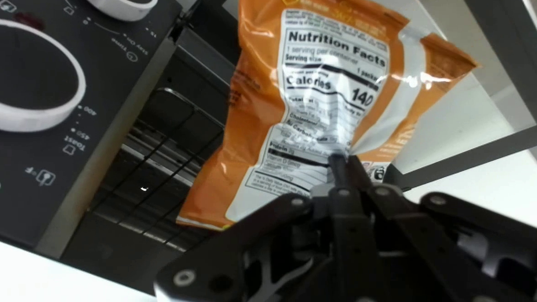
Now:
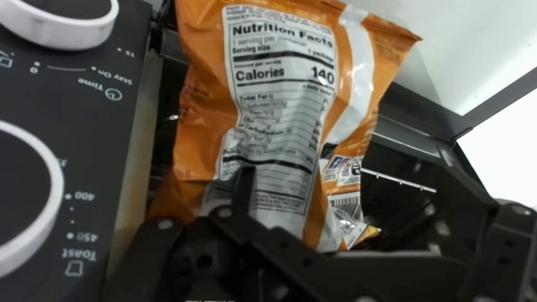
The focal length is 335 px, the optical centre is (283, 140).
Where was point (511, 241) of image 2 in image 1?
on the gripper
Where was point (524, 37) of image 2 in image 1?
[457, 123]
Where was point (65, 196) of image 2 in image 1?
[78, 105]
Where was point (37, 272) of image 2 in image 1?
[46, 141]
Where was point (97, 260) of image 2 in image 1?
[84, 151]
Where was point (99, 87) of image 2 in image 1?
[124, 48]
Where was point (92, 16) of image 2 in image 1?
[138, 1]
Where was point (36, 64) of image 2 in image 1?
[88, 19]
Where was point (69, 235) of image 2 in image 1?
[72, 129]
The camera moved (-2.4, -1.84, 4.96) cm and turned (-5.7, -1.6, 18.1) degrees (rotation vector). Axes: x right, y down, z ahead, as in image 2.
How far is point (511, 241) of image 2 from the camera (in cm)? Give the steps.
Same point in image 1: it moves with the camera, so can't triangulate
Estimated depth ≈ 9.1 cm
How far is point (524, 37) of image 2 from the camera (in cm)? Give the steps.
Same point in image 1: (457, 123)
Lens distortion: small
Without the rotation = (457, 123) rotated by (5.7, 1.6, -18.1) degrees = (452, 33)
Parallax in x = 452 - 524 = -72 px
Pixels from centre = 452 - 283 = 169 px
Depth = (focal length · move right - pixels from centre · move ahead) / parallax = (335 · (-2.4) - 169 · 4.96) / (-72) = (-804 - 838.24) / (-72) = -1642.24 / (-72) = 22.8 cm
